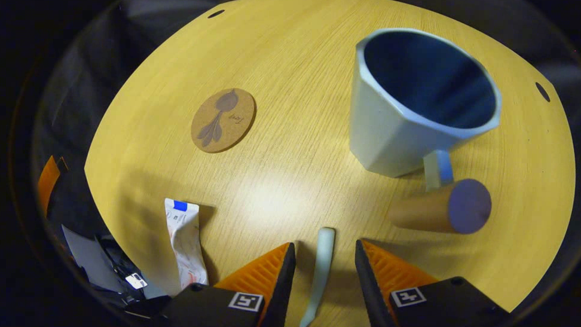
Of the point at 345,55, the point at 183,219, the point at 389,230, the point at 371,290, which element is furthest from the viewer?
the point at 345,55

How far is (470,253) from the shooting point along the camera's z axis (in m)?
0.100

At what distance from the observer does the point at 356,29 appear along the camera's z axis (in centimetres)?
19.4

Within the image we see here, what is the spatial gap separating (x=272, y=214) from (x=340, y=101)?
0.135 metres

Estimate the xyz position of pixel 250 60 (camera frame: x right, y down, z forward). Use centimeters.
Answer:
(-5.9, -15.2, 21.6)

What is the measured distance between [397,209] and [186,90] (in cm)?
30.1

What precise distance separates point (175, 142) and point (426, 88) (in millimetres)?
271

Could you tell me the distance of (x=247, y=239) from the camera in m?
0.162

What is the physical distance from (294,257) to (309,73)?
7.97 inches

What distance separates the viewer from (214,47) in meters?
0.251

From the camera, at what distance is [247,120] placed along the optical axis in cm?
18.7

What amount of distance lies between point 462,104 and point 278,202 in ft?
0.542

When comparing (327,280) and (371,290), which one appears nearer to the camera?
(371,290)

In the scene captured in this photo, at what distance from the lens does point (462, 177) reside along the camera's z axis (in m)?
0.123

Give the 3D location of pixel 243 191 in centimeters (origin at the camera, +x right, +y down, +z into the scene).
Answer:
(-4.4, 2.9, 17.3)

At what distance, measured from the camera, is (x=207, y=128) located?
20.0 centimetres

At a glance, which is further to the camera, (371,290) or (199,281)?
(199,281)

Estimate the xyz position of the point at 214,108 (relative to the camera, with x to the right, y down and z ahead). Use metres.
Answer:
(-0.091, -0.072, 0.205)

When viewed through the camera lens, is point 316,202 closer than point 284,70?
Yes

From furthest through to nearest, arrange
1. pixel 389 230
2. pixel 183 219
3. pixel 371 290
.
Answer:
pixel 183 219, pixel 389 230, pixel 371 290

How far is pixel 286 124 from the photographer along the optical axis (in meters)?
0.180

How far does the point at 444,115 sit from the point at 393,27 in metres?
0.210

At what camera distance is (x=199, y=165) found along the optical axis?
0.193 metres
